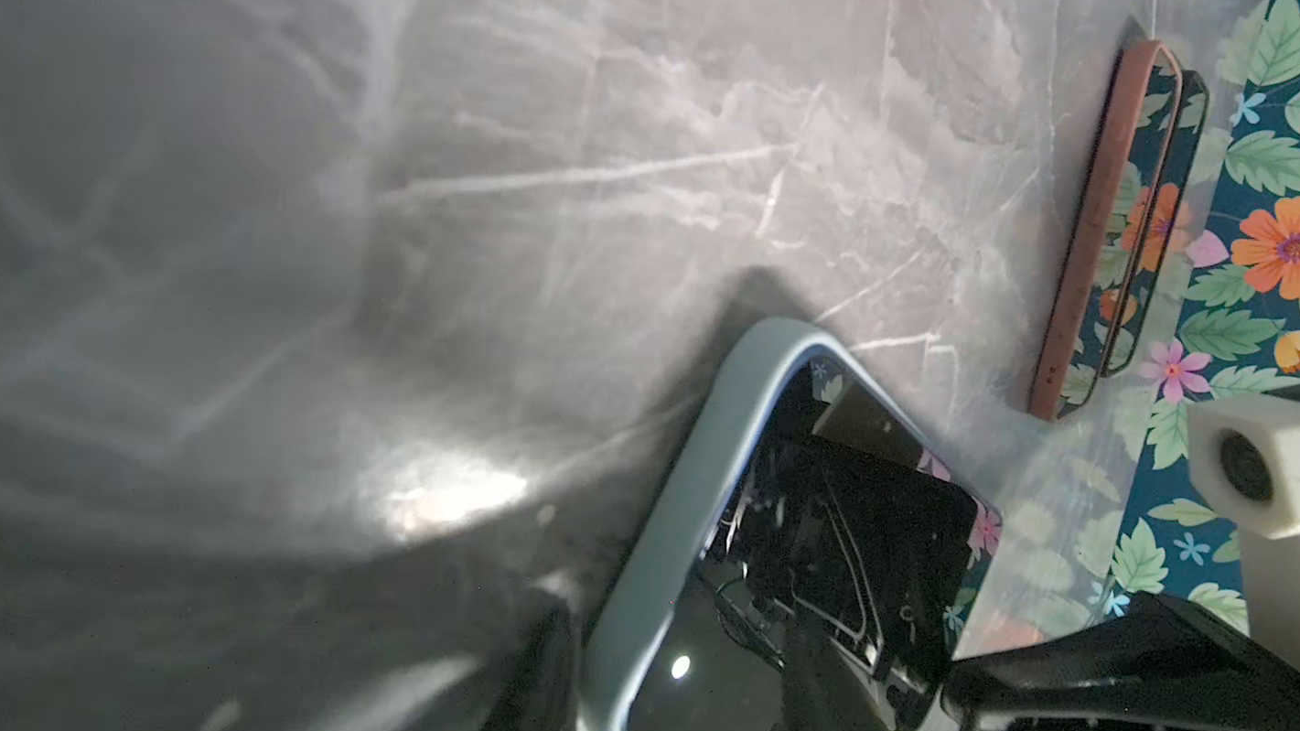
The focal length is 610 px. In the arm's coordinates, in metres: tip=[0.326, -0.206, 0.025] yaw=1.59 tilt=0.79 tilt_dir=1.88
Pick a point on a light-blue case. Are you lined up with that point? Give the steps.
Light-blue case: at (677, 502)
Going straight down, the gripper lands at: (678, 651)
Error right in the image: about 0.007 m
Error up in the image: about 0.018 m
Image right, in the arm's axes = (cos(yaw), sin(yaw)) = (cos(1.59), sin(1.59)) = (-0.019, 1.000)
Image up, in the arm's axes = (-sin(yaw), cos(yaw)) = (-1.000, -0.019)
Move = error right * image right + error up * image up = 0.007 * (-0.019, 1.000) + 0.018 * (-1.000, -0.019) = (-0.018, 0.007) m
Goal = tip + move = (0.326, -0.206) + (-0.018, 0.007) = (0.308, -0.199) m
Distance to move = sqrt((-0.018)^2 + 0.007^2) = 0.019 m
Lined up (within 0.02 m)? 0.019 < 0.02, so yes
